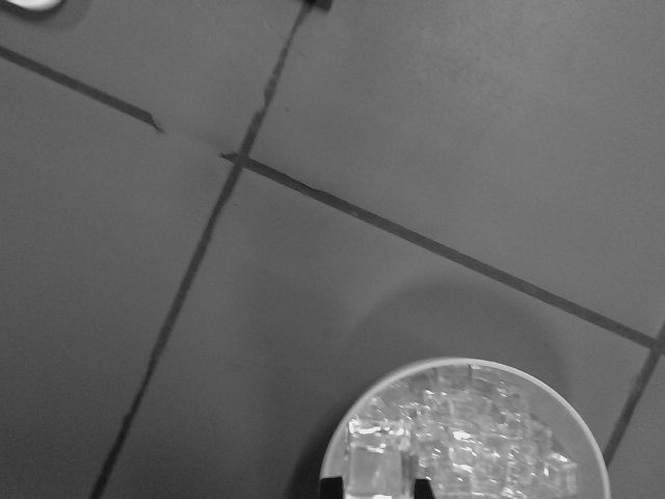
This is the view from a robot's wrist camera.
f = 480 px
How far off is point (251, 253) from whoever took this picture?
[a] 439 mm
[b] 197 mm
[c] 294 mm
[a]
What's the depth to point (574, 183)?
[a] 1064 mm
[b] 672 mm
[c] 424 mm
[c]
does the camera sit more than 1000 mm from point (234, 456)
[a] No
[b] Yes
[a]
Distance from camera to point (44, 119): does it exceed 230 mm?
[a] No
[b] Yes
[b]
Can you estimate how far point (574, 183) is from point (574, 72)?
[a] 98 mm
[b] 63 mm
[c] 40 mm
[a]
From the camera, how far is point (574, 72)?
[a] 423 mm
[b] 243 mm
[a]
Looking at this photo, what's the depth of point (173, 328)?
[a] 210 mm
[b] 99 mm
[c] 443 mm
[c]
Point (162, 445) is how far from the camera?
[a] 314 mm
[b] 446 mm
[b]
